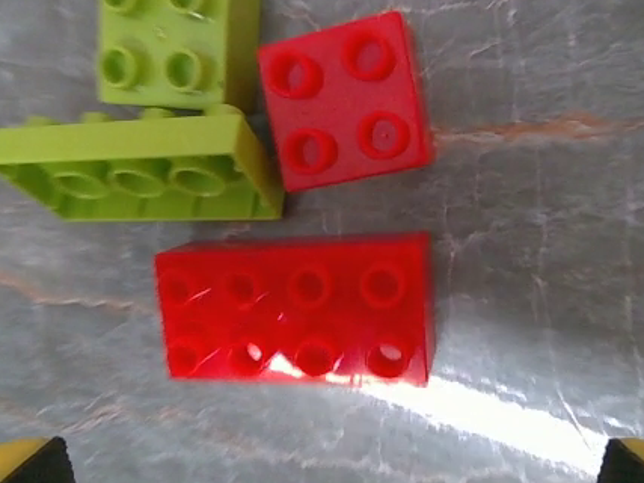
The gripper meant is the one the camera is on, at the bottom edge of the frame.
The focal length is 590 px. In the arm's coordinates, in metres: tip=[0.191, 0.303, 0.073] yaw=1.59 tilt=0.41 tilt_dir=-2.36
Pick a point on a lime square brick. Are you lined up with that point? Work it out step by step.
Lime square brick: pixel (177, 30)
Going straight down, the gripper lands at: (383, 380)
Offset right in the image ≈ -0.047 m
Offset up in the image ≈ 0.075 m
Image right, in the arm's axes = (cos(yaw), sin(yaw)) = (cos(1.59), sin(1.59)) = (-0.019, 1.000)
Image up, in the arm's axes = (-sin(yaw), cos(yaw)) = (-1.000, -0.019)
Move = offset right × image right + offset up × image up = -0.047 × (-0.019, 1.000) + 0.075 × (-1.000, -0.019) = (-0.074, -0.048) m
Target = tip + move = (0.191, 0.303) + (-0.074, -0.048) = (0.117, 0.255) m
Distance to move = √((-0.074)² + (-0.048)²) = 0.088 m
Lined up (within 0.02 m)? 0.088 ≥ 0.02, so no
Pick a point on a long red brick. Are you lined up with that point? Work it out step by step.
Long red brick: pixel (297, 308)
Going straight down, the gripper lands at: (383, 380)
Offset right in the image ≈ -0.020 m
Offset up in the image ≈ 0.014 m
Image right, in the arm's axes = (cos(yaw), sin(yaw)) = (cos(1.59), sin(1.59)) = (-0.019, 1.000)
Image up, in the arm's axes = (-sin(yaw), cos(yaw)) = (-1.000, -0.019)
Move = offset right × image right + offset up × image up = -0.020 × (-0.019, 1.000) + 0.014 × (-1.000, -0.019) = (-0.014, -0.020) m
Target = tip + move = (0.191, 0.303) + (-0.014, -0.020) = (0.177, 0.283) m
Distance to move = √((-0.014)² + (-0.020)²) = 0.024 m
Lined up (within 0.02 m)? 0.024 ≥ 0.02, so no
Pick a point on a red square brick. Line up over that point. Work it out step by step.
Red square brick: pixel (344, 103)
Going straight down, the gripper lands at: (383, 380)
Offset right in the image ≈ -0.009 m
Offset up in the image ≈ 0.058 m
Image right, in the arm's axes = (cos(yaw), sin(yaw)) = (cos(1.59), sin(1.59)) = (-0.019, 1.000)
Image up, in the arm's axes = (-sin(yaw), cos(yaw)) = (-1.000, -0.019)
Move = offset right × image right + offset up × image up = -0.009 × (-0.019, 1.000) + 0.058 × (-1.000, -0.019) = (-0.058, -0.010) m
Target = tip + move = (0.191, 0.303) + (-0.058, -0.010) = (0.133, 0.293) m
Distance to move = √((-0.058)² + (-0.010)²) = 0.059 m
Lined up before moving (within 0.02 m)? 0.059 ≥ 0.02, so no
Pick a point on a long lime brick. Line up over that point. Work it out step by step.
Long lime brick: pixel (138, 165)
Going straight down, the gripper lands at: (383, 380)
Offset right in the image ≈ -0.055 m
Offset up in the image ≈ 0.046 m
Image right, in the arm's axes = (cos(yaw), sin(yaw)) = (cos(1.59), sin(1.59)) = (-0.019, 1.000)
Image up, in the arm's axes = (-sin(yaw), cos(yaw)) = (-1.000, -0.019)
Move = offset right × image right + offset up × image up = -0.055 × (-0.019, 1.000) + 0.046 × (-1.000, -0.019) = (-0.045, -0.056) m
Target = tip + move = (0.191, 0.303) + (-0.045, -0.056) = (0.146, 0.247) m
Distance to move = √((-0.045)² + (-0.056)²) = 0.072 m
Lined up before moving (within 0.02 m)? 0.072 ≥ 0.02, so no
